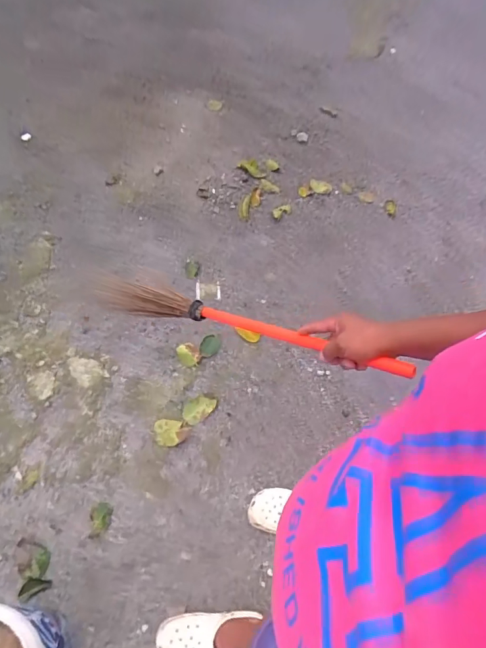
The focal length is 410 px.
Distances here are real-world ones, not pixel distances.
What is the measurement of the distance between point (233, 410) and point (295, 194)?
3.382ft

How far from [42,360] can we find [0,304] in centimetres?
31.9

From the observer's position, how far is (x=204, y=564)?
3.960ft

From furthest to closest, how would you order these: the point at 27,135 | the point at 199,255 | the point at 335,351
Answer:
the point at 27,135
the point at 199,255
the point at 335,351

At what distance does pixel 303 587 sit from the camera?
0.28 metres

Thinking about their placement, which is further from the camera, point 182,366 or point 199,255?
point 199,255

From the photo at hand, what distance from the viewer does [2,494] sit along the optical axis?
1.26 metres

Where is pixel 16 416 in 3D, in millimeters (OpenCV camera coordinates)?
(-751, 306, 1366)

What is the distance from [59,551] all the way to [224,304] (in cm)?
97.1

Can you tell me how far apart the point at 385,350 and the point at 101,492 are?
3.461 ft

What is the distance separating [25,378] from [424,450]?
1.48 m

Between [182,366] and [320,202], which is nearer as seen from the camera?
[182,366]

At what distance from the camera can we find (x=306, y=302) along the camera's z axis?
67.37 inches

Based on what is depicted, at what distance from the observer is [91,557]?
3.926 feet

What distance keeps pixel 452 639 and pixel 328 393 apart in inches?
52.83

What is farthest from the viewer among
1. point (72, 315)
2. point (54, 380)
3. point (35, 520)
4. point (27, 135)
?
point (27, 135)

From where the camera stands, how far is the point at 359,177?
200.8 cm

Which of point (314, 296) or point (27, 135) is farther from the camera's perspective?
point (27, 135)

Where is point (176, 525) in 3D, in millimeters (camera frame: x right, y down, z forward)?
(-200, 610, 1250)

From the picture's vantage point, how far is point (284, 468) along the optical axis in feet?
4.42

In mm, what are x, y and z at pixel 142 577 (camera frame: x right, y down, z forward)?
(-289, 726, 1183)

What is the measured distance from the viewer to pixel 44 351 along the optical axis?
1502 millimetres

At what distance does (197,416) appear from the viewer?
4.668 ft
